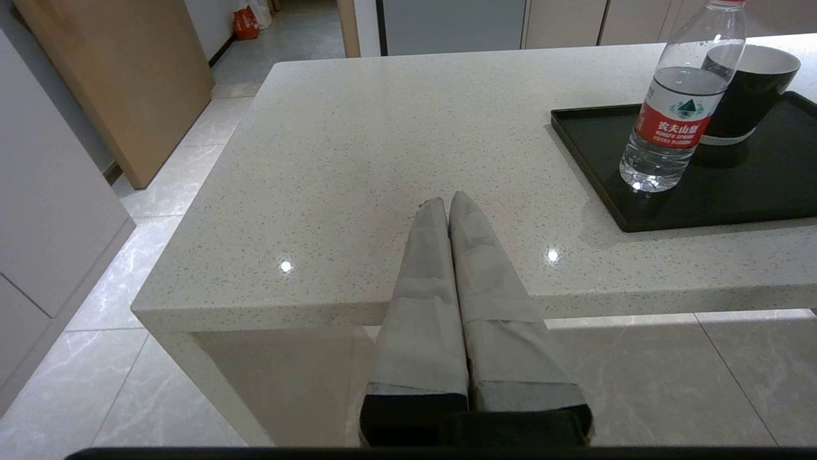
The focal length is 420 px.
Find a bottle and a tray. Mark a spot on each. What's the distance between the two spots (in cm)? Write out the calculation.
Bottle: pixel (702, 53), depth ≈ 36.4 cm
Tray: pixel (753, 187), depth ≈ 45.9 cm
Gap across the image ≈ 16.5 cm
Depth gap = 45.9 − 36.4 = 9.5 cm
Total distance = √(gap across the image² + depth gap²) = √(16.5² + 9.5²) = 19.0 cm
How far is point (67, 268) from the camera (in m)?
1.175
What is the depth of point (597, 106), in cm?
58.0
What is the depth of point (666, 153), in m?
0.424
